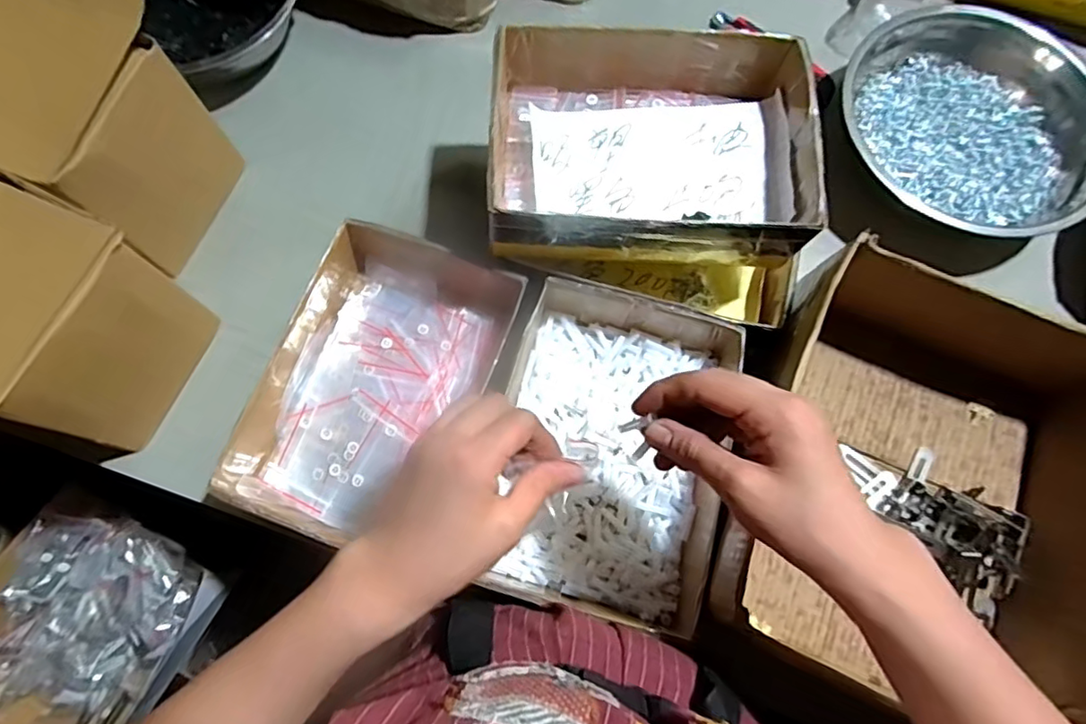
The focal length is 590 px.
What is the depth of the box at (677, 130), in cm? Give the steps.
Opposite edges: (489, 145), (822, 145)
Physical size ~ 27.6 cm
Size in pixels = 822 - 489 = 333 px
Distance = focal length * physical size / size in pixels = 590 * 27.6 / 333 = 48.9 cm
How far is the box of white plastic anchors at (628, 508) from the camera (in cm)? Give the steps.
Opposite edges: (643, 296), (585, 611)
Physical size ~ 26.7 cm
Size in pixels = sqrt((643 - 585)**2 + (611 - 296)**2) = 320 px
Distance = focal length * physical size / size in pixels = 590 * 26.7 / 320 = 49.2 cm
